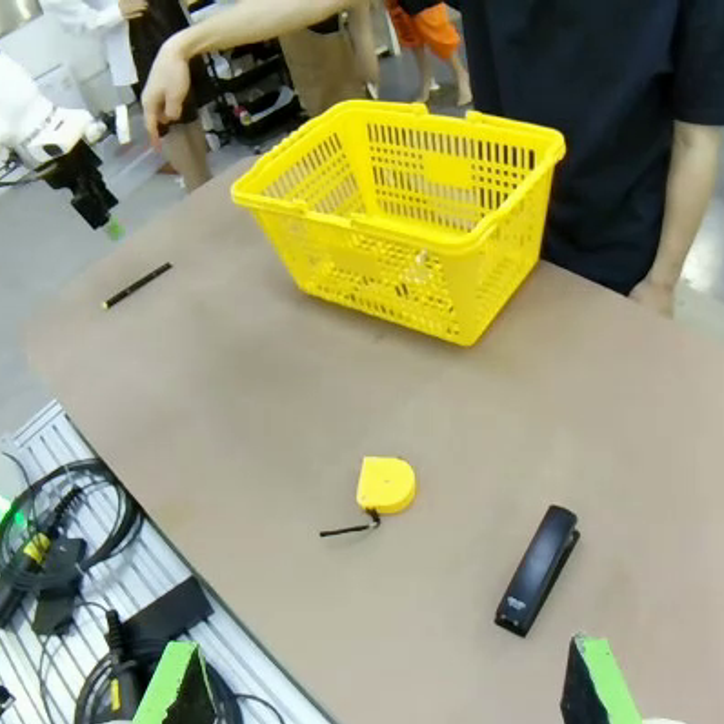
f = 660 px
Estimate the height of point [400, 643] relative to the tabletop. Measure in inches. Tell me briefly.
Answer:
It's 0.0in up.
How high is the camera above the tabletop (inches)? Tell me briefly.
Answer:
The camera is at 22.9in.
